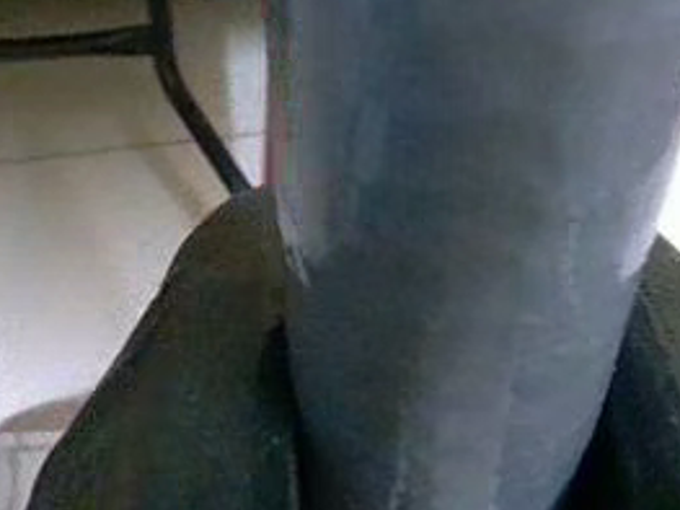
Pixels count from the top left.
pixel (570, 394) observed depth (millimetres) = 62
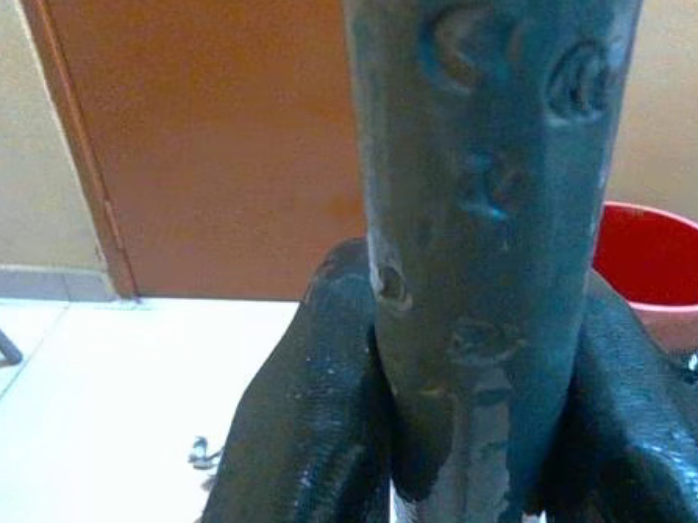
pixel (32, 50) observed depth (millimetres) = 1012
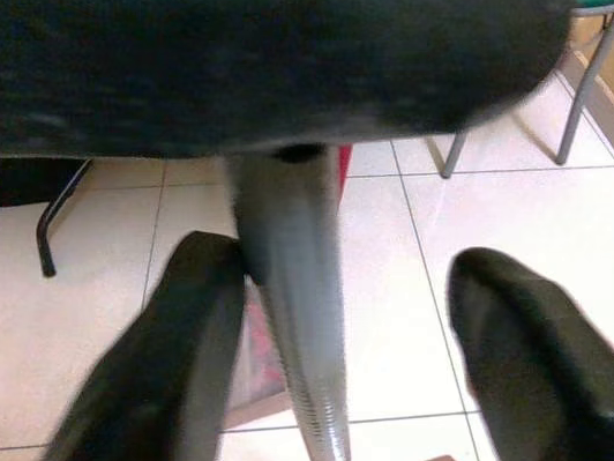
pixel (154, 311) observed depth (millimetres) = 69
